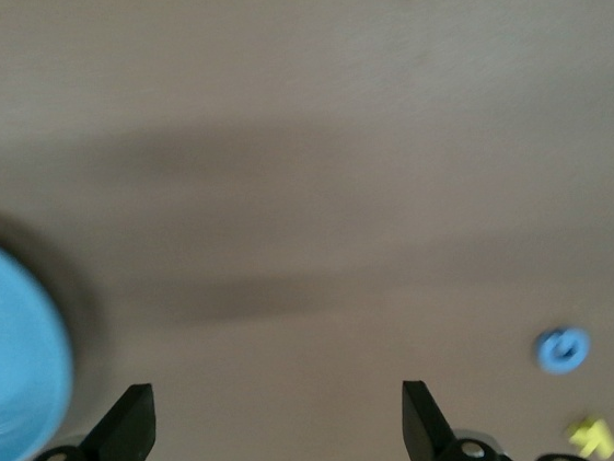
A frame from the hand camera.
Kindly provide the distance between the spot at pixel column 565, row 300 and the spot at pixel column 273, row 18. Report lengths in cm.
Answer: 26 centimeters
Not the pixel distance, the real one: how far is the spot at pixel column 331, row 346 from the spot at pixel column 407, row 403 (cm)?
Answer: 16 centimeters
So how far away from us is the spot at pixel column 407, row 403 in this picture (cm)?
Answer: 14 centimeters
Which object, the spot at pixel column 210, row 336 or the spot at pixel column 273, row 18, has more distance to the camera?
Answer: The spot at pixel column 210, row 336
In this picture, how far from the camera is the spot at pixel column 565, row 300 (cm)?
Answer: 28 centimeters
